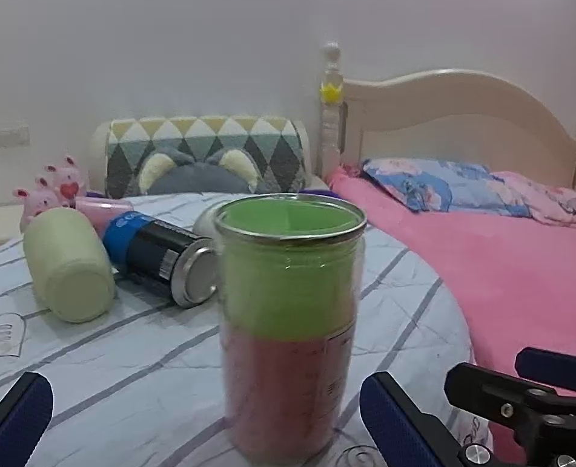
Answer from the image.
**How much distance separates the camera from the blue-black can? Don't guess: give not visible if it isn't shown.**
Relative to the camera, the blue-black can sits at a depth of 0.294 m.

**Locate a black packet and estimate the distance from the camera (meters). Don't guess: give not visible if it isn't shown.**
not visible

**Out of the spot at pixel column 383, row 158 and the spot at pixel column 511, row 246, which one is the farther away?**
Depth comparison of the spot at pixel column 383, row 158 and the spot at pixel column 511, row 246: the farther is the spot at pixel column 383, row 158.

**Point to a pale green cup. Don't guess: give not visible if it isn't shown.**
column 70, row 264

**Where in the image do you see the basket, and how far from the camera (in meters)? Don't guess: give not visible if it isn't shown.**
not visible

**Nearer to camera: the spot at pixel column 377, row 156, or the spot at pixel column 147, row 138?**
Looking at the spot at pixel column 377, row 156 and the spot at pixel column 147, row 138, the camera sits closer to the spot at pixel column 147, row 138.

